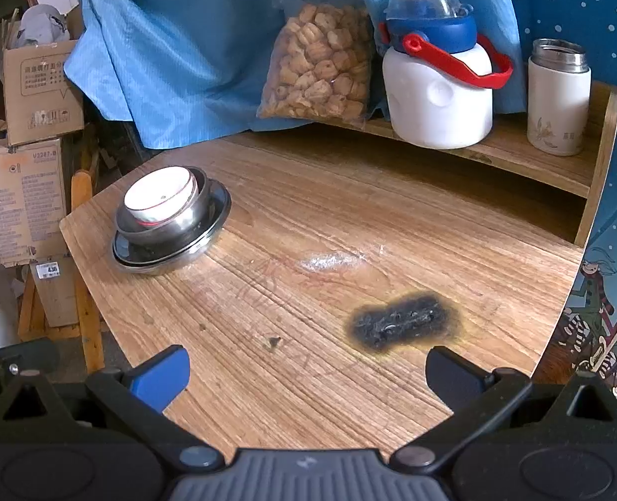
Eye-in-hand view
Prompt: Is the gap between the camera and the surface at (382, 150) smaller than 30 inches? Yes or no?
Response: yes

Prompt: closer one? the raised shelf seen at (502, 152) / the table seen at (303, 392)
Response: the table

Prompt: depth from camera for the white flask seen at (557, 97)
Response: 10.3 inches

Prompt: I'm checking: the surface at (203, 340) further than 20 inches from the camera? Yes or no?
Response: no

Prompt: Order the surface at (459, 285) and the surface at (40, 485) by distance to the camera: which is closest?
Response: the surface at (40, 485)

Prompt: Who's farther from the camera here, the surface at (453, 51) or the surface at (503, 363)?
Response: the surface at (453, 51)

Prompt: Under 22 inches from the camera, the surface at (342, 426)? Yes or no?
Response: yes

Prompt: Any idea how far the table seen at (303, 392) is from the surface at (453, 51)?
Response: 12.4 inches

